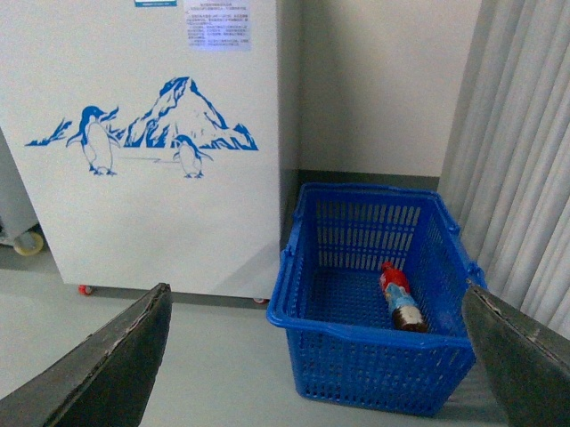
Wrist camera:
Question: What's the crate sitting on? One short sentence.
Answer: It's sitting on a plain, pale grey floor.

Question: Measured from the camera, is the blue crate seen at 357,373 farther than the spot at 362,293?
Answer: nope

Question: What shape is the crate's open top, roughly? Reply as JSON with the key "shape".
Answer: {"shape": "rectangle"}

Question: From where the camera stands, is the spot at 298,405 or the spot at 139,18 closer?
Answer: the spot at 139,18

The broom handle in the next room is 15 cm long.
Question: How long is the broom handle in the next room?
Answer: 15 cm

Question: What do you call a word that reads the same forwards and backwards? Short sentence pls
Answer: It's called a palindrome.

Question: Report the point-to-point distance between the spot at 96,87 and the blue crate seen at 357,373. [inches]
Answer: 25.1 inches

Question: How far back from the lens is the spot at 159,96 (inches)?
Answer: 22.6 inches

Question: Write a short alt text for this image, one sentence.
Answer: A crate holding a single bottle-like item stands on the floor beside a large white panel with a penguin and mountain drawing.

